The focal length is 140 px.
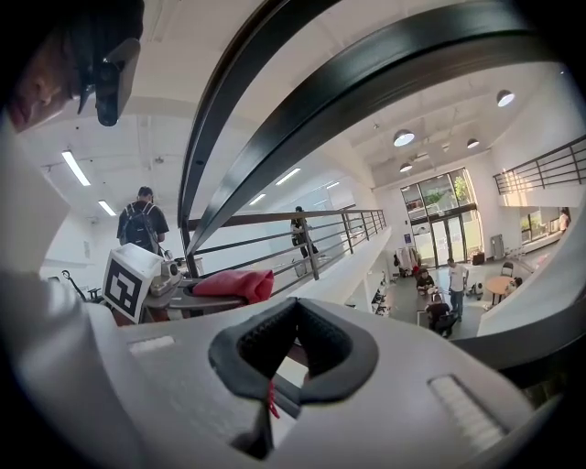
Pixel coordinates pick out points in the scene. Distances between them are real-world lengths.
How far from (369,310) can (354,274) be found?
108.4 cm

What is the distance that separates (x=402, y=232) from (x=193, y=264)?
290.36 inches

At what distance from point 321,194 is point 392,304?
478.4cm

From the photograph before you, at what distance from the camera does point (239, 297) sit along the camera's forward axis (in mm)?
174

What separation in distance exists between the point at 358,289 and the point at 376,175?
18.673 ft

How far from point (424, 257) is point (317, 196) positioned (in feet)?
18.970

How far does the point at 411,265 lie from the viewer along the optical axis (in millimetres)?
5222

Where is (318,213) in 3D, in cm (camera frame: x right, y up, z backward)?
(28.5, 24.9, -189.6)

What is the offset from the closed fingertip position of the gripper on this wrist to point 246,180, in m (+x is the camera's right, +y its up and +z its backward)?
(-0.042, 0.102, -0.017)

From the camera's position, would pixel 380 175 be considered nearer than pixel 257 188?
No

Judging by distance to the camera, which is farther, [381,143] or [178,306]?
[381,143]

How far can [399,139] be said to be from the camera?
7.163 feet

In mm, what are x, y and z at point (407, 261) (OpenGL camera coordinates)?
(5070, -1372, -5313)

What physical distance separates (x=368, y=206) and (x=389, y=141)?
2446 millimetres

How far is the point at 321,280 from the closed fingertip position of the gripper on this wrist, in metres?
1.617

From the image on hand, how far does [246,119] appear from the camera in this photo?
129.5 cm

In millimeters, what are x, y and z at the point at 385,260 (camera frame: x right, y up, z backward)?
(4278, -1415, -6060)

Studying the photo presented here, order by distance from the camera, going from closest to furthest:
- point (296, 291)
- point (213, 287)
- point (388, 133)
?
point (213, 287)
point (296, 291)
point (388, 133)

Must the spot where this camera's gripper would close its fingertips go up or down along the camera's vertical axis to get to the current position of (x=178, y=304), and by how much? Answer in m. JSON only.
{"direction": "down", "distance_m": 0.036}

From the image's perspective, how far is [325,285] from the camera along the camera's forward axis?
4.790 ft

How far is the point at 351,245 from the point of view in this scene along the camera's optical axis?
248.9 cm

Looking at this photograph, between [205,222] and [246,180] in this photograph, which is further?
[205,222]

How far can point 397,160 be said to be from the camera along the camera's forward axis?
494.8cm

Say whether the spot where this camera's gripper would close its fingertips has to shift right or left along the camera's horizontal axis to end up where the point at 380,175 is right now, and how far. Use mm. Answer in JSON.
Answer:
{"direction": "right", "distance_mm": 3870}

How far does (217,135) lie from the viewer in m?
0.213

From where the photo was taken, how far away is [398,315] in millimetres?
3402

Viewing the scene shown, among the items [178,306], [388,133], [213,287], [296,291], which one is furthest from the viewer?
[388,133]
